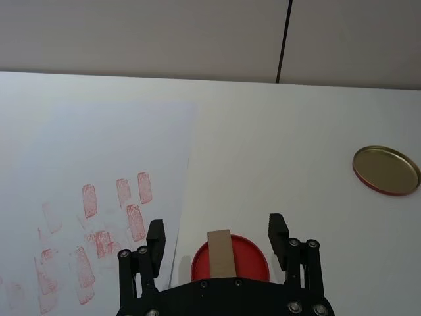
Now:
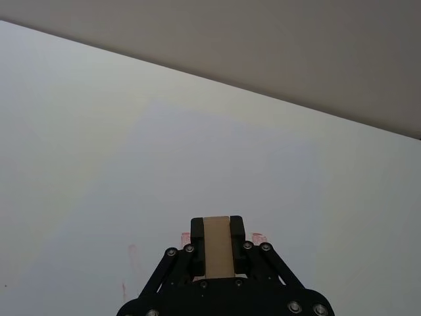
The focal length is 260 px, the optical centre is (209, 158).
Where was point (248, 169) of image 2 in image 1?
[137, 134]
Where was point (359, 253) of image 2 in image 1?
[217, 168]
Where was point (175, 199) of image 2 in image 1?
[79, 167]
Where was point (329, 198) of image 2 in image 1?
[198, 139]
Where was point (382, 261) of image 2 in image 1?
[233, 169]
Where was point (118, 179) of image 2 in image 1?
[32, 165]
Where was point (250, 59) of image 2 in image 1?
[130, 53]
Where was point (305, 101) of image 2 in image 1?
[184, 76]
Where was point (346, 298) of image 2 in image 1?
[204, 197]
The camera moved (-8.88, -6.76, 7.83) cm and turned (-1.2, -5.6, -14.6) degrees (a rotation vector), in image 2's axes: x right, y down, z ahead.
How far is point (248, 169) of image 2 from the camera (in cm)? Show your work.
Match in image 1: (137, 134)
Lens distortion: small
Without the rotation = (137, 134) rotated by (1.2, 5.6, 14.6) degrees = (172, 115)
Disparity in x = 172 - 248 = -76 px
Pixels from centre = 172 - 209 = -37 px
Depth = (focal length * move right - pixels from centre * move ahead) / disparity = (260 * (-8.88) - (-37) * 7.83) / (-76) = (-2308.8 - (-289.71)) / (-76) = -2019.09 / (-76) = 26.6 cm
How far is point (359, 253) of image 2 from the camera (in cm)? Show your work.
Match in image 1: (217, 168)
Lens distortion: small
Without the rotation = (217, 168) rotated by (1.2, 5.6, 14.6) degrees = (240, 168)
Disparity in x = 240 - 359 = -119 px
Pixels from centre = 240 - 209 = 31 px
Depth = (focal length * move right - pixels from centre * move ahead) / disparity = (260 * (-8.88) - 31 * 7.83) / (-119) = (-2308.8 - 242.73) / (-119) = -2551.53 / (-119) = 21.4 cm
